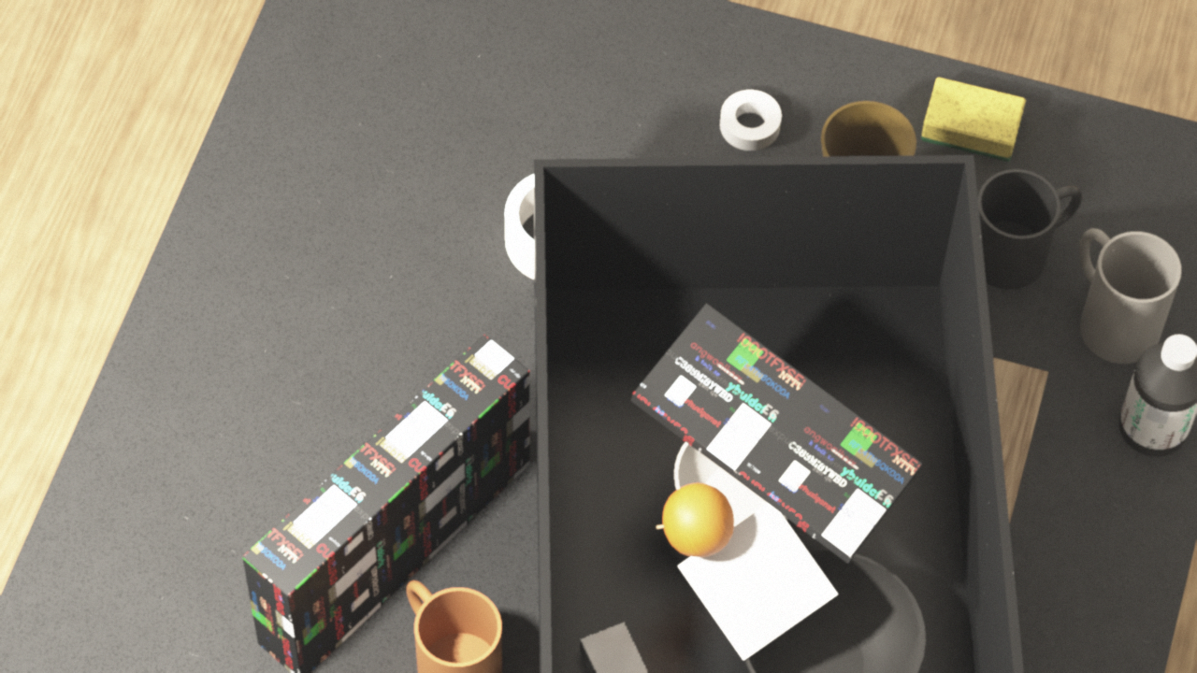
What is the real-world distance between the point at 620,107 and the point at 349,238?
0.307m

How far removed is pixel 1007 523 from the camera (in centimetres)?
273.2

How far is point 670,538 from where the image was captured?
9.225ft

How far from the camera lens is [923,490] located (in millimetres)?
2991

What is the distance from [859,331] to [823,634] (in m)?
0.324

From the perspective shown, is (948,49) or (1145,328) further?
(948,49)

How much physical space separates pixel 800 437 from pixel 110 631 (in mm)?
649

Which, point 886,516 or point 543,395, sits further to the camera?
point 886,516

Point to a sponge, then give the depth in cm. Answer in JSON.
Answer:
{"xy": [973, 119], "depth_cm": 316.6}

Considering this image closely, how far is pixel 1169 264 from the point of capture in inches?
118.53

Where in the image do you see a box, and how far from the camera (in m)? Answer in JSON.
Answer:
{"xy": [390, 508], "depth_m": 2.790}

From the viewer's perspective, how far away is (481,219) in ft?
10.290

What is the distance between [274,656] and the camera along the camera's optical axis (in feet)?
9.491

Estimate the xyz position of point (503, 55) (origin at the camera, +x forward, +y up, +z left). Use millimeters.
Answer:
(3234, 283, 96)

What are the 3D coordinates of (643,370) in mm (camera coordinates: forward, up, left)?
(3051, -32, -43)

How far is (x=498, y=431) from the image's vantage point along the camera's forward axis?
288.1cm

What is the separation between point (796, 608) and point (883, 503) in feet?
0.396

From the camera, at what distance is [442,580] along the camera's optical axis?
2.939 m

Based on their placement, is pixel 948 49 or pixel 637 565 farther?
pixel 948 49
